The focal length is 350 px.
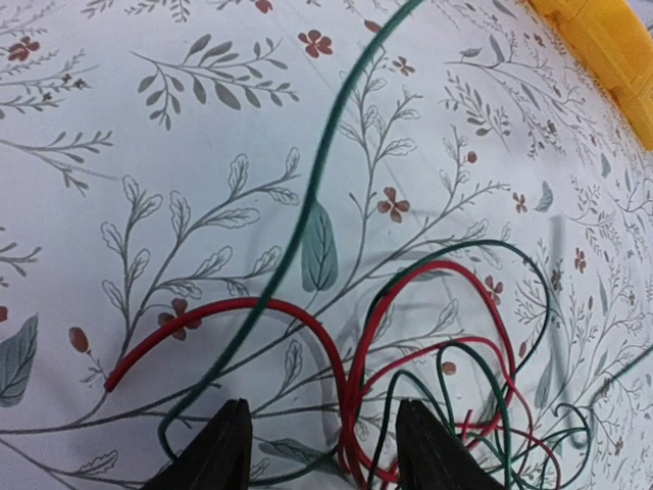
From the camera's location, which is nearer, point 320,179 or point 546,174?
point 320,179

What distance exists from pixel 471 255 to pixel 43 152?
0.17m

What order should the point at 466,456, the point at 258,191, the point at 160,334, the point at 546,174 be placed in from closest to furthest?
the point at 466,456, the point at 160,334, the point at 258,191, the point at 546,174

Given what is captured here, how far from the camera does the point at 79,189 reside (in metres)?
0.09

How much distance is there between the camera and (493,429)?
5.00 inches

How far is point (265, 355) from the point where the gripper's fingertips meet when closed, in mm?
26

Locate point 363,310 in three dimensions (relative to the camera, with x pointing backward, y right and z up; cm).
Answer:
(-11.8, 1.4, -2.4)

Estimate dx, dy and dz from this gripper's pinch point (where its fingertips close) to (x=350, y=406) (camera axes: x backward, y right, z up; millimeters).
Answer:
(-7, 8, -1)

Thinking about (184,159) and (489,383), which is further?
(489,383)

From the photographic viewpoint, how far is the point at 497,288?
0.14m

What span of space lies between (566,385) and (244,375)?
17.8cm

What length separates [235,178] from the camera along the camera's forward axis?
11.2cm

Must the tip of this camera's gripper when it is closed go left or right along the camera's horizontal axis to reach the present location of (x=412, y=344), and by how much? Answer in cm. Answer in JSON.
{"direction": "right", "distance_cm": 3.3}

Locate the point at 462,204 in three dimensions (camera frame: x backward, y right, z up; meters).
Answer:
(-0.146, 0.062, 0.016)

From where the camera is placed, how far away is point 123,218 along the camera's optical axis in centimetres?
9.6

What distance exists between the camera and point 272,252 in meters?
0.11

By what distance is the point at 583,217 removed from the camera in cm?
19.1

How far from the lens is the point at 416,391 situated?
0.392 feet

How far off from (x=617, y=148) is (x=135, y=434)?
0.42 meters

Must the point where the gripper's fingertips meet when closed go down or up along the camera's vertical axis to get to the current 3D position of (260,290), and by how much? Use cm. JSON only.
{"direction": "up", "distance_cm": 3.6}

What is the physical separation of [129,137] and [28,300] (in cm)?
6.3

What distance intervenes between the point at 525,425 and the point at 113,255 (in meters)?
0.19

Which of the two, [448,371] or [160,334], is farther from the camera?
[448,371]

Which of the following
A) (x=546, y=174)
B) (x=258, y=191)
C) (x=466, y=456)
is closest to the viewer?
(x=466, y=456)

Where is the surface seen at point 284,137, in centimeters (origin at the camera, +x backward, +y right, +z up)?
(-12.2, -1.4, 3.7)

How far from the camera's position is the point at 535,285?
15.6 cm

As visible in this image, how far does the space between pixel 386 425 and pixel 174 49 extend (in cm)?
16.1
